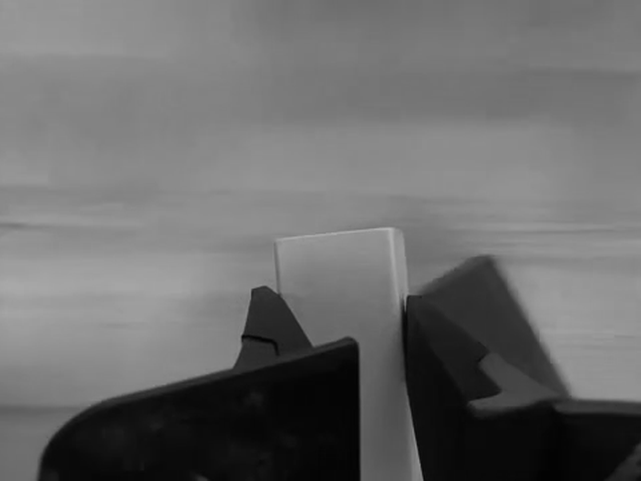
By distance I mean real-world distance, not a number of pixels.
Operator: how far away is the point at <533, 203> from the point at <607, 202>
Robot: Straight line: 26 millimeters.
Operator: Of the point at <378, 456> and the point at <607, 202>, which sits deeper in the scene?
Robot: The point at <607, 202>.
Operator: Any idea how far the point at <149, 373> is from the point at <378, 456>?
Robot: They're about 94 millimeters apart.
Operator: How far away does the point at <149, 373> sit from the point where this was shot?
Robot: I'd estimate 158 millimeters.
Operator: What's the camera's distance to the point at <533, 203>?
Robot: Its depth is about 145 millimeters.
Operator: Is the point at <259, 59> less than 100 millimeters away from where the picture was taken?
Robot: No
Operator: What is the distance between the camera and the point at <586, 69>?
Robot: Around 143 millimeters.
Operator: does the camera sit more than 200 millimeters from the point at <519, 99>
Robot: No
